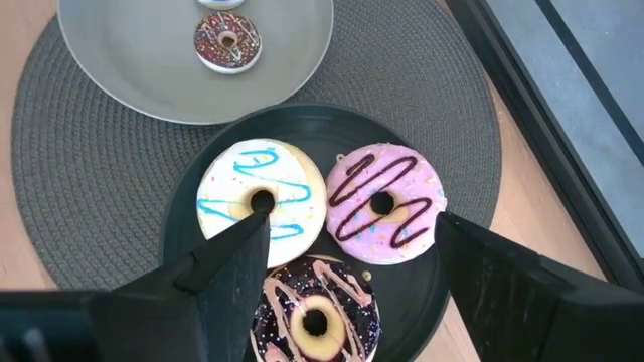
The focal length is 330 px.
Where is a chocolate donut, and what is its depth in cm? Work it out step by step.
Location: (226, 35)
Opposite edges: (194, 43), (261, 43)
Span in the image = 261 - 194 = 67 px
Actual span ≈ 4.8 cm
Distance = focal length * actual span / span in the image = 330 * 4.8 / 67 = 23.6 cm
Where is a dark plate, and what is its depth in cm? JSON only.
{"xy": [327, 130], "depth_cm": 24.8}
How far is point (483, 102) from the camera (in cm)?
28.4
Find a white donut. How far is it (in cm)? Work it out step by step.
Location: (263, 165)
Opposite edges: (206, 172), (322, 226)
Span in the image = sqrt((322 - 206)^2 + (226 - 172)^2) = 128 px
Actual span ≈ 8.0 cm
Distance = focal length * actual span / span in the image = 330 * 8.0 / 128 = 20.6 cm
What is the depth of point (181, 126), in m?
0.24
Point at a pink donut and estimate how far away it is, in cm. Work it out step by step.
Location: (387, 201)
Opposite edges: (386, 144), (386, 263)
Span in the image = 263 - 144 = 119 px
Actual span ≈ 7.9 cm
Distance = focal length * actual span / span in the image = 330 * 7.9 / 119 = 21.9 cm
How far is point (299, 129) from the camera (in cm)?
24.5
